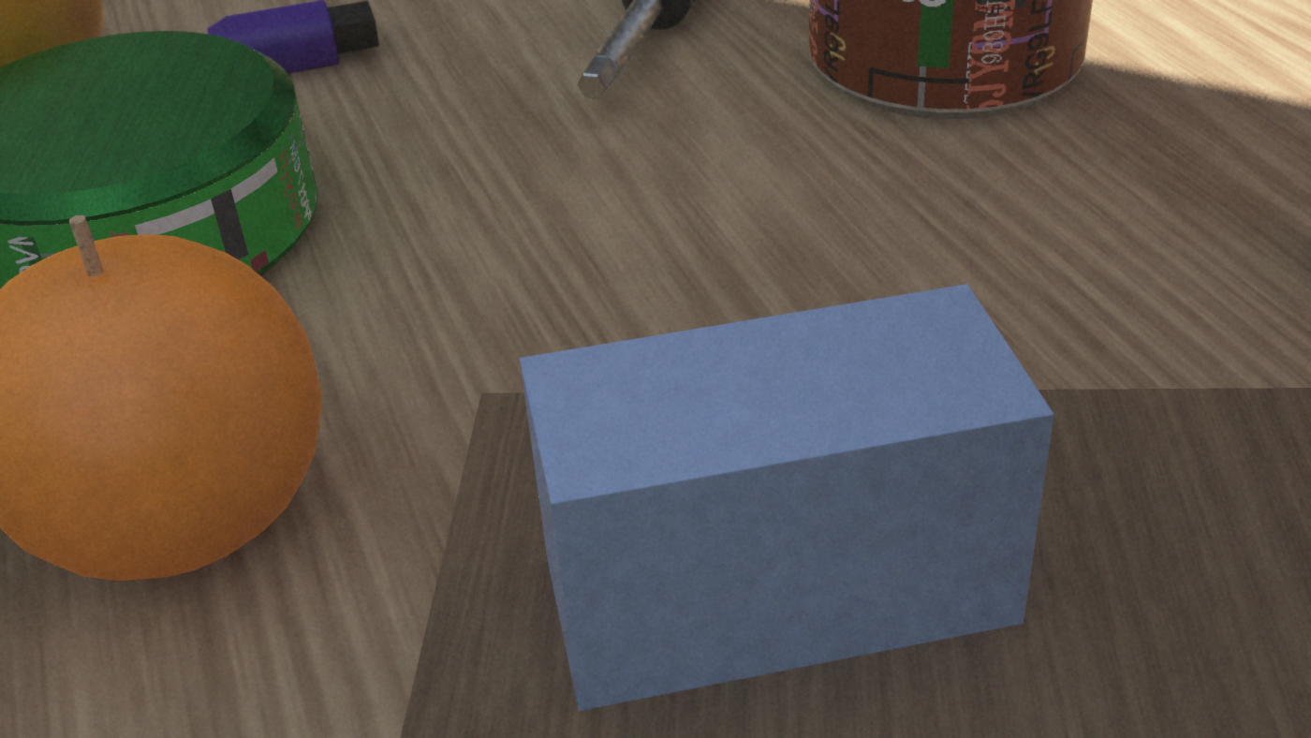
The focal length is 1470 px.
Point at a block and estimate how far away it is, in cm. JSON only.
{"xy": [785, 491], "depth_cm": 21.3}
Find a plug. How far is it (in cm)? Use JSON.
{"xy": [302, 33], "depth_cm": 41.0}
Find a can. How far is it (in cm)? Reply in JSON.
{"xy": [152, 148], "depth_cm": 31.5}
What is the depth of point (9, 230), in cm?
30.4
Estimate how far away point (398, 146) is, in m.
0.38
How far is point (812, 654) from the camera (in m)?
0.24
